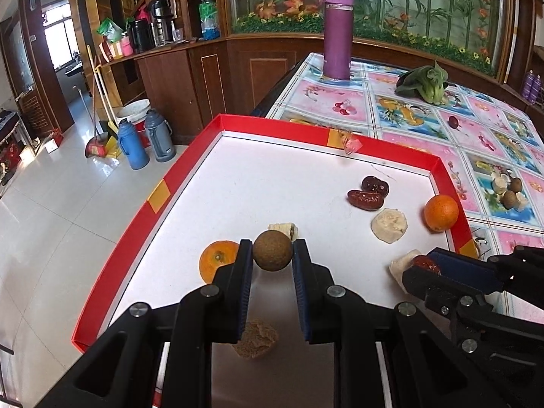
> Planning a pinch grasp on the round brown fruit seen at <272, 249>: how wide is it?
That'd be about 1.9 cm.
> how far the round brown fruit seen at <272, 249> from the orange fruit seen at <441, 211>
Just about 15.2 cm.
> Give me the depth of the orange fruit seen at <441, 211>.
I'd estimate 15.8 cm.
